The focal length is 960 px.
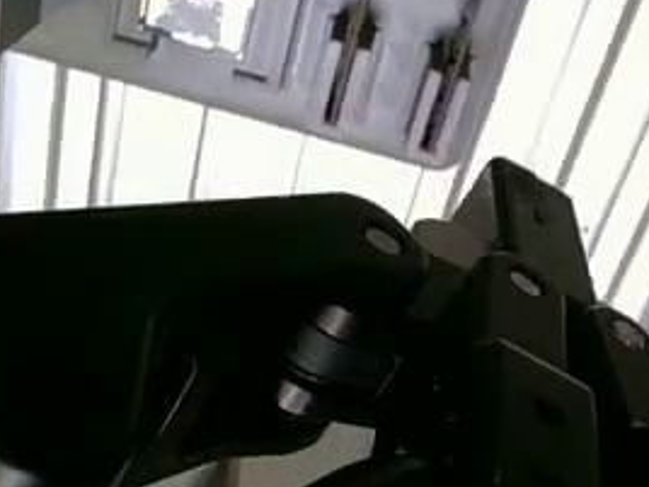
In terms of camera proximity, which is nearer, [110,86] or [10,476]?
[10,476]

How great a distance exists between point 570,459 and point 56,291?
0.155 ft

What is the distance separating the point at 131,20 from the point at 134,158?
6.4 cm

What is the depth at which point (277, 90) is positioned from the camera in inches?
14.09

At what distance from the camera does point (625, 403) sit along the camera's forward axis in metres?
0.103

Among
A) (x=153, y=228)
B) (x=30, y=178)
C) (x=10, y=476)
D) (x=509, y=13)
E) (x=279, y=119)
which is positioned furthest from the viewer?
(x=30, y=178)

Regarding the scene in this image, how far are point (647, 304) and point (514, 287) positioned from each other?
12.33 inches

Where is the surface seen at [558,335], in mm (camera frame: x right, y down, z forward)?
(27, 11, 108)

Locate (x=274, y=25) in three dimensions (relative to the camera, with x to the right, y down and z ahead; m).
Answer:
(-0.017, -0.077, 0.344)

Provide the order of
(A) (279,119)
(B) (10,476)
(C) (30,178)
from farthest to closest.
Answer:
(C) (30,178) → (A) (279,119) → (B) (10,476)

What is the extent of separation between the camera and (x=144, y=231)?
0.321 ft

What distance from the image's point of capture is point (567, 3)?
338 millimetres

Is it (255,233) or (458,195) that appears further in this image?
(458,195)

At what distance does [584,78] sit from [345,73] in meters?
0.092

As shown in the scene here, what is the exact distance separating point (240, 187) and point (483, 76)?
4.30 inches

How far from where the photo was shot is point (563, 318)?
0.113 metres

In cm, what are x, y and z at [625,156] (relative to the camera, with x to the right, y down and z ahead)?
(11.9, -3.5, 36.6)

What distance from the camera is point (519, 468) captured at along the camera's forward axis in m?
0.079

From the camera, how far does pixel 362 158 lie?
0.381 metres

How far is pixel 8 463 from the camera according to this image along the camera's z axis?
0.236ft

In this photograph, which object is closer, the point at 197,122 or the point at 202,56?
the point at 202,56

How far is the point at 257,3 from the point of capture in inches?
13.36

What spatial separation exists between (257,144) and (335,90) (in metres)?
0.056
